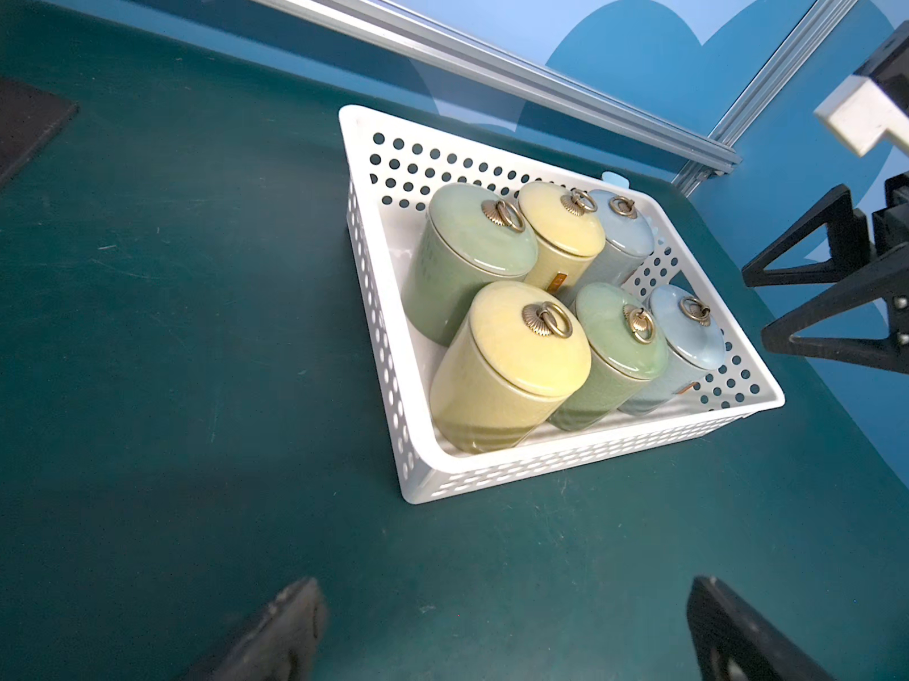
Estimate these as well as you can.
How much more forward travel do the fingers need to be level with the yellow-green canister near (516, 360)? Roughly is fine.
The yellow-green canister near (516, 360): 116 millimetres.
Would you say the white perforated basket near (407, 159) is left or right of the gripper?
That's left.
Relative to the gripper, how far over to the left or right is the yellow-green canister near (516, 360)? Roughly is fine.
5 millimetres to the right, more or less.
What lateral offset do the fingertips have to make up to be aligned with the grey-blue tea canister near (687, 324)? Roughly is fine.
I'd say 133 millimetres to the right.
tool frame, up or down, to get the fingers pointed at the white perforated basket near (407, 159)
Move the gripper up.
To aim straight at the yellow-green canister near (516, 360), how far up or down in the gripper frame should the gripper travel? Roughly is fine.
The yellow-green canister near (516, 360) is 2 millimetres up.
